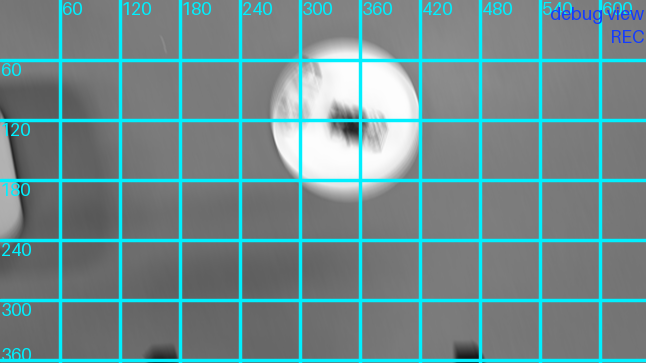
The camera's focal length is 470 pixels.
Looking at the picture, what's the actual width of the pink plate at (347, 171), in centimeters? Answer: ~18.4 centimetres
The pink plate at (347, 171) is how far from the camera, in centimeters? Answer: ~60.4 centimetres
